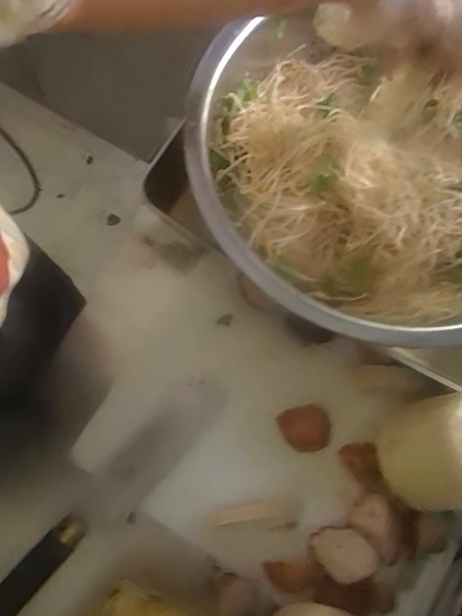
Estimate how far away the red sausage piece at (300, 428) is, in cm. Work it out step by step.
Edges: (277, 426), (331, 426)
Real size ≈ 5.0 cm
Size in the image = 331 - 277 = 54 px
Focal length ≈ 470 px
Distance from the camera = focal length × real size / size in the image = 470 × 5.0 / 54 = 43.5 cm
